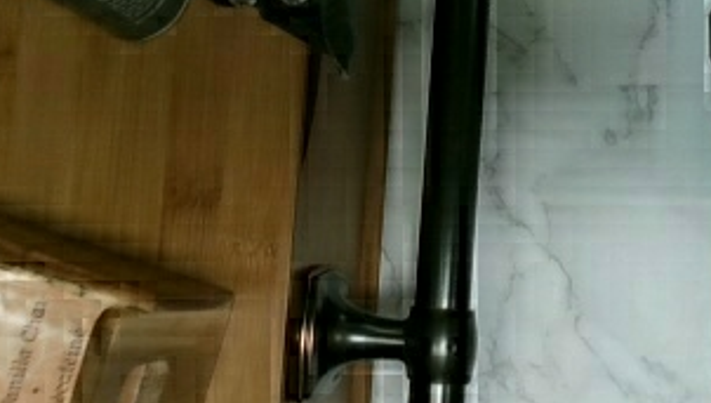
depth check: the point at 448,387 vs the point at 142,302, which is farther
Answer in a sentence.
Of the point at 448,387 and the point at 142,302, the camera is farther from the point at 448,387.
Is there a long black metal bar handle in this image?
yep
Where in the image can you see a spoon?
This image doesn't seem to have a spoon in it.
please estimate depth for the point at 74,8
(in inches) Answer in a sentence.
The distance between the lens and the point at 74,8 is 9.2 inches.
